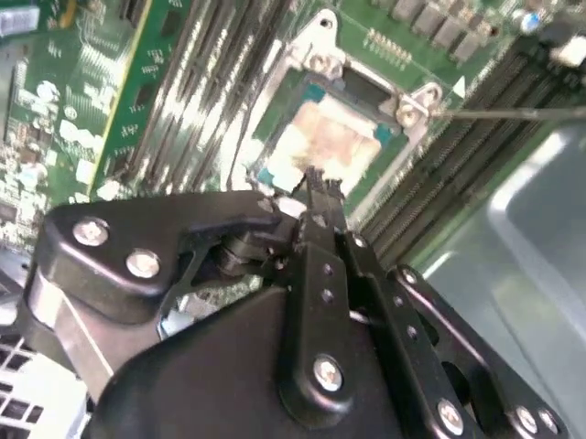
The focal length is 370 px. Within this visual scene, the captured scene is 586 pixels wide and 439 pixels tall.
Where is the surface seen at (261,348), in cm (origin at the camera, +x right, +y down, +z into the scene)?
(-0.6, 2.5, 6.8)

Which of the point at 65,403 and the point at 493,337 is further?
the point at 65,403

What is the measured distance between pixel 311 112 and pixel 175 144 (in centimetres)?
6.6

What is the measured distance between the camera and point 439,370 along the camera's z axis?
0.077 m

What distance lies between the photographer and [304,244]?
0.100 m

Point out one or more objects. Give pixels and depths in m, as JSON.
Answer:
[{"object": "cpu", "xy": [334, 141], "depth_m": 0.166}]

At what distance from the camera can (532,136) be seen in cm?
17.2

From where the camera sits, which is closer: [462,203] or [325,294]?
[325,294]

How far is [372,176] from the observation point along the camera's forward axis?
0.181 m

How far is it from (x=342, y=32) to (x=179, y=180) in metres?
0.102

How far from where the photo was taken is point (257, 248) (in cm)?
10.8

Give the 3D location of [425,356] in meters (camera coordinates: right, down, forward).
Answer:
(0.029, 0.030, 0.079)

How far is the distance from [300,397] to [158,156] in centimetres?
14.6

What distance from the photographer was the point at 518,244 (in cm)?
16.7

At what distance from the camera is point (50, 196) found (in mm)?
189

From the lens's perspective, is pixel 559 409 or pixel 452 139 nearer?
pixel 559 409

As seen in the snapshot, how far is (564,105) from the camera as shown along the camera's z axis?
0.532 feet

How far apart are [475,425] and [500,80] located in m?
0.144
